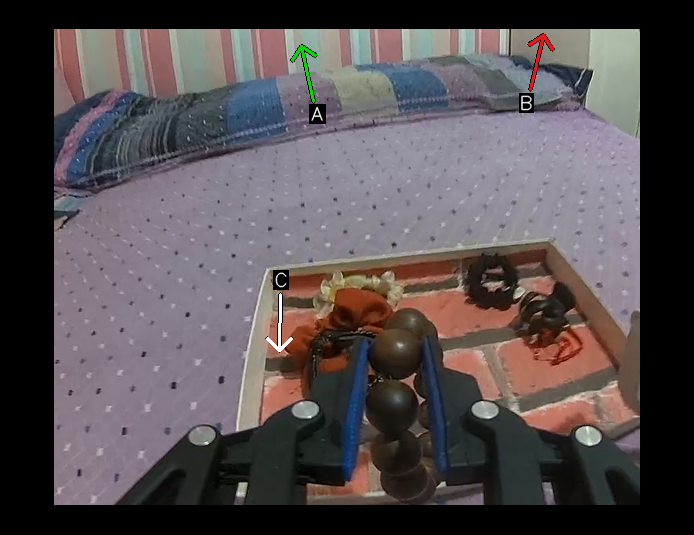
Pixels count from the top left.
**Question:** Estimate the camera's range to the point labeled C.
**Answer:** ~314 mm

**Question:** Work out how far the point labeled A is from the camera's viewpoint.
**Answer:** ~1287 mm

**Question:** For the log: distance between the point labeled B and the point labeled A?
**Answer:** ~1094 mm

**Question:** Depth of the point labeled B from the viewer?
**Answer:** ~1073 mm

